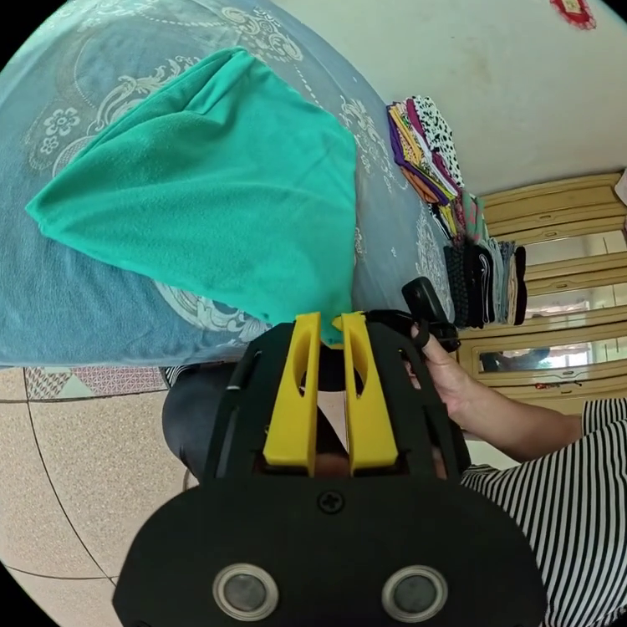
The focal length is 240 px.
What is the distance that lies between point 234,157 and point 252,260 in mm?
128

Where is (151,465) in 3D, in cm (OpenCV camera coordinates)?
(-55.4, 49.4, 57.8)

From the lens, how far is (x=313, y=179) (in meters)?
0.31

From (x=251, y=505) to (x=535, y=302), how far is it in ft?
7.05

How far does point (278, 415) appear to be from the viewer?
2.87 inches

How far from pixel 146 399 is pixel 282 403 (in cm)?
79.9

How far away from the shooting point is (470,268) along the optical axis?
1.01m

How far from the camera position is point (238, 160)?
224mm

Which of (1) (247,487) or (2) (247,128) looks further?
(2) (247,128)

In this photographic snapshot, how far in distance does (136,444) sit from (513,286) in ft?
5.54

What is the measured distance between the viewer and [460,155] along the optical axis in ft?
3.86

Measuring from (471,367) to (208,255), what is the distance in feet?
6.87

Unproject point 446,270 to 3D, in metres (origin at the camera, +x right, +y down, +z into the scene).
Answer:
(0.686, -0.230, 1.084)

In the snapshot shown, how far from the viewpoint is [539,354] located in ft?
4.17

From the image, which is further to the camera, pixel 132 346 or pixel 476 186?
pixel 476 186

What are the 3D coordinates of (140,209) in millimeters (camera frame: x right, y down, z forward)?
(-129, -78, 139)

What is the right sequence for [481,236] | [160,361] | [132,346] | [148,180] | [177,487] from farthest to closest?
1. [481,236]
2. [177,487]
3. [160,361]
4. [132,346]
5. [148,180]

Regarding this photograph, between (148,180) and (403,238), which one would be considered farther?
(403,238)

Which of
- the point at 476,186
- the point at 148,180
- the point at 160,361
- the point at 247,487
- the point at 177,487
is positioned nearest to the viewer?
the point at 247,487

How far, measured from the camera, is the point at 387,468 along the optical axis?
0.191 ft

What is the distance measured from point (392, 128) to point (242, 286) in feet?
3.39

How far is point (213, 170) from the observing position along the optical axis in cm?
19.7

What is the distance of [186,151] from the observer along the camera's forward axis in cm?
17.3
